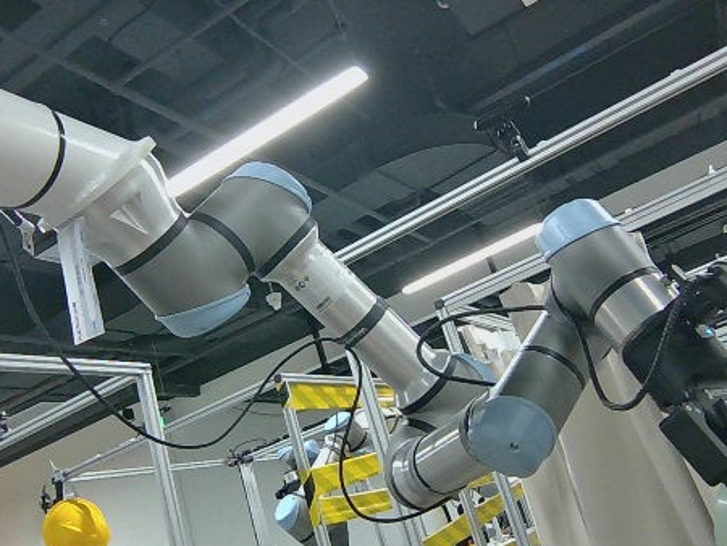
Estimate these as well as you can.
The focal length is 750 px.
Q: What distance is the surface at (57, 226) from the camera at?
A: about 86.6 centimetres
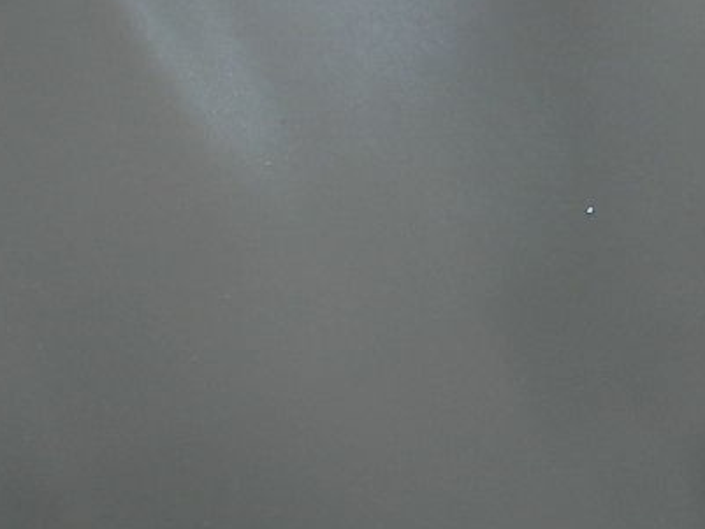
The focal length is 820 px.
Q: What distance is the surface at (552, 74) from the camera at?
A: about 44.2 centimetres
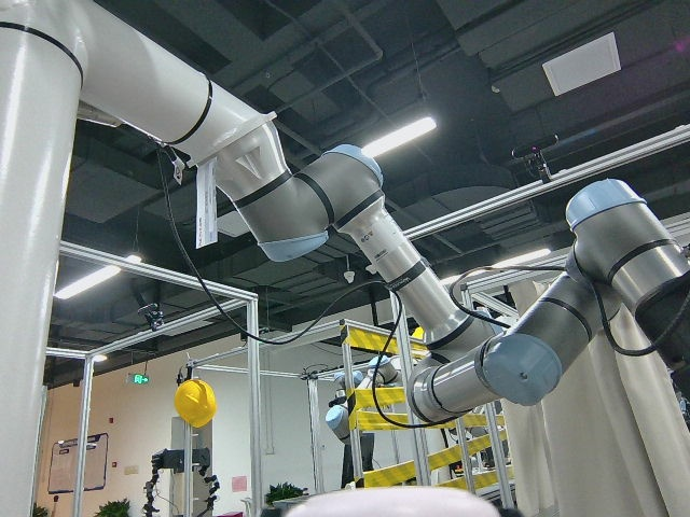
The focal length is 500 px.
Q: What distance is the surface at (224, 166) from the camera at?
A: about 78.6 centimetres
